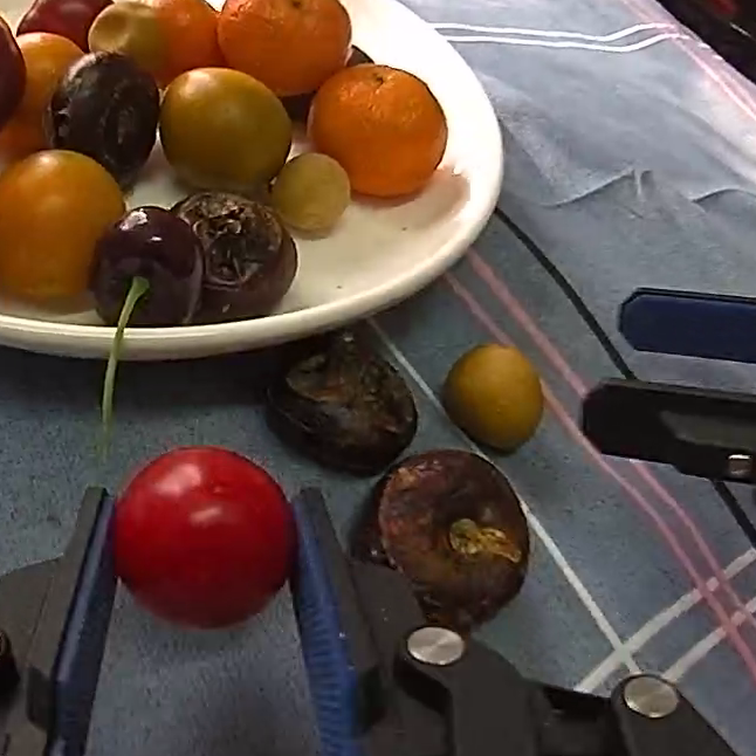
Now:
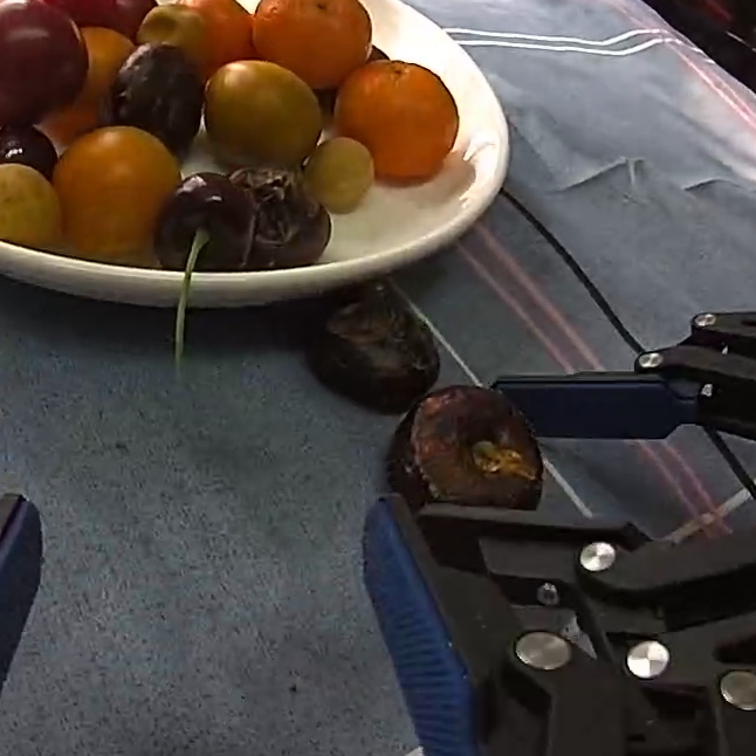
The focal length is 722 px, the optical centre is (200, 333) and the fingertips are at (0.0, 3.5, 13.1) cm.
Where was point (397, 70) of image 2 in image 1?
[378, 76]
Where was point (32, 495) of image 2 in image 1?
out of view
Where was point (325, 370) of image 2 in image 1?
[286, 431]
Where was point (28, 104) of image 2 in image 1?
out of view
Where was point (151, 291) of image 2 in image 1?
[85, 346]
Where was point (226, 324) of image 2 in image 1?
[175, 378]
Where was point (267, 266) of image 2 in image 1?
[218, 315]
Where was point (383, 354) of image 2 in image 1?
[351, 416]
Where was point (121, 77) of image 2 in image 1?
[62, 92]
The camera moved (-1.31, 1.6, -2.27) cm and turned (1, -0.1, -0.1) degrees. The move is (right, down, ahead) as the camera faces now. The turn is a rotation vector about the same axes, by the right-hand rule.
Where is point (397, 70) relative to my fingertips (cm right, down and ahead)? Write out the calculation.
In image 1: (378, 76)
Lens distortion: too large to triangulate
Depth ≈ 23.7 cm
Right of the camera ≈ 7.0 cm
Down from the camera ≈ -9.3 cm
Offset = (right, down, depth) − fingertips = (7.0, -9.3, 23.7) − (0.0, 3.5, 13.1) = (7.0, -12.8, 10.6) cm
Between the fingers? no
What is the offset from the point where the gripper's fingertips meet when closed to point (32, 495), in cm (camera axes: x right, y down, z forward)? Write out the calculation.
In image 1: out of view, so can't triangulate
Depth ≈ 16.3 cm
Right of the camera ≈ -3.9 cm
Down from the camera ≈ 3.8 cm
Offset = (right, down, depth) − fingertips = (-3.9, 3.8, 16.3) − (0.0, 3.5, 13.1) = (-3.9, 0.3, 3.2) cm
Between the fingers? no
